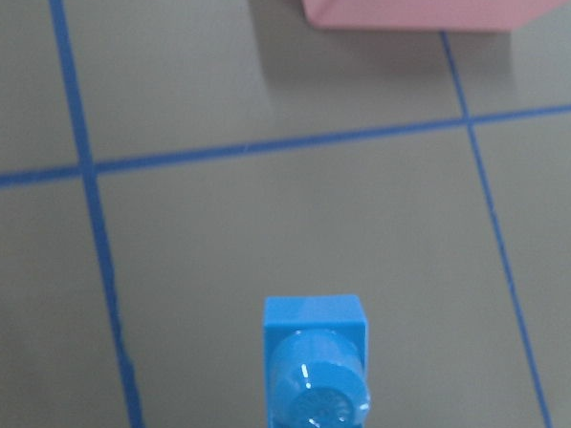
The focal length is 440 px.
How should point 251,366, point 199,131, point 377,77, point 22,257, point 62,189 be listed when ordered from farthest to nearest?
1. point 377,77
2. point 199,131
3. point 251,366
4. point 62,189
5. point 22,257

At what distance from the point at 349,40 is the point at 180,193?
25.8 centimetres

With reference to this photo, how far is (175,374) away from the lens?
341 millimetres

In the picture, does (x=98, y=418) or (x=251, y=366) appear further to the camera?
(x=251, y=366)

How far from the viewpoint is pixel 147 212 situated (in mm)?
359

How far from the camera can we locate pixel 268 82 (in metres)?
0.434

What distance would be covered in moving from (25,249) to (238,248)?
0.527 ft

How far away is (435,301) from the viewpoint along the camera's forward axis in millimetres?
465

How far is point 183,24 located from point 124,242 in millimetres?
208

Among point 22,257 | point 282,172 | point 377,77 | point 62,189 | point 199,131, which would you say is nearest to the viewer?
point 22,257

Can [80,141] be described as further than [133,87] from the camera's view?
No

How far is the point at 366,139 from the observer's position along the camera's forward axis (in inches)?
18.52

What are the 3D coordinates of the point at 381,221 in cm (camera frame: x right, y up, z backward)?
(9.8, -0.7, -45.8)

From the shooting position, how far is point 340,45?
47.9 centimetres

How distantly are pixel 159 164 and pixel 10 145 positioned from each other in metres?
0.107

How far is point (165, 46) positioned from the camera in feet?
1.305

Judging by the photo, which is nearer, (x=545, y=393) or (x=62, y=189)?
(x=62, y=189)

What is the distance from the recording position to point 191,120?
393mm

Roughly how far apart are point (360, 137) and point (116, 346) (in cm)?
30.5

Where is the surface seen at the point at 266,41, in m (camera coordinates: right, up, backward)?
(-0.019, 0.170, -0.442)

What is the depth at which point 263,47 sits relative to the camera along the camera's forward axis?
0.439m

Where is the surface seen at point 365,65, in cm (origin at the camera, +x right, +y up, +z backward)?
(8.8, 16.2, -48.8)

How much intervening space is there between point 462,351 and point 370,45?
34.4 centimetres
